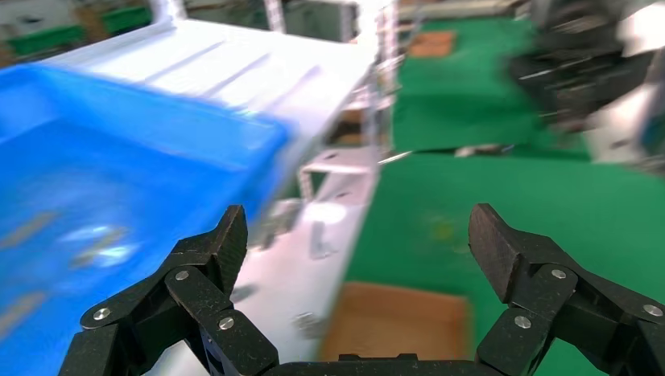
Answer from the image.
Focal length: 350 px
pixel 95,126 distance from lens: 0.42 meters
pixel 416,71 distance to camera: 1.46 meters
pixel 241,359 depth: 0.08 meters
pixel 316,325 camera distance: 0.62 meters
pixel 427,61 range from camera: 1.56 meters
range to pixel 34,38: 2.86 meters
